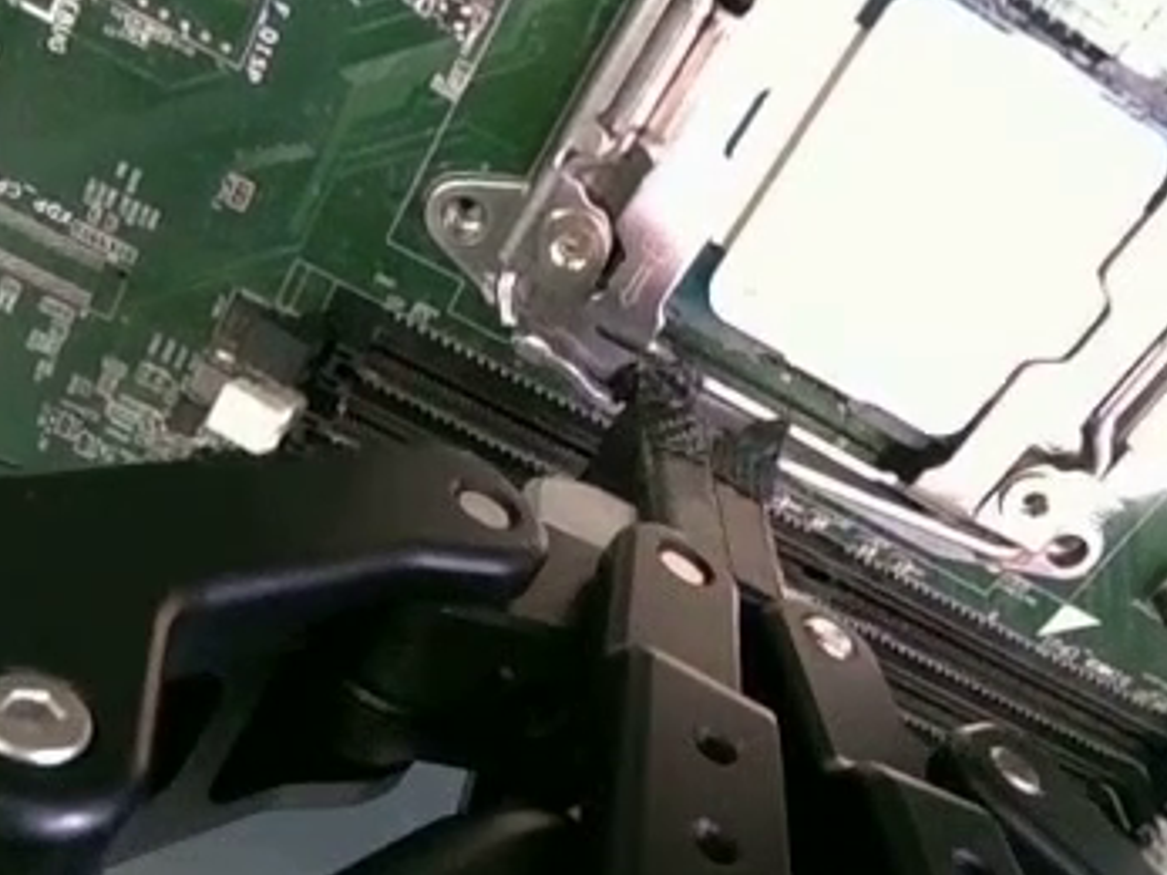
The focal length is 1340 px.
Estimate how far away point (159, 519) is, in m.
0.093
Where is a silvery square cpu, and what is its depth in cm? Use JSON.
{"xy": [946, 200], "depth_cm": 15.1}
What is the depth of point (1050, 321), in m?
0.160
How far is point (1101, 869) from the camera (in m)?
0.107
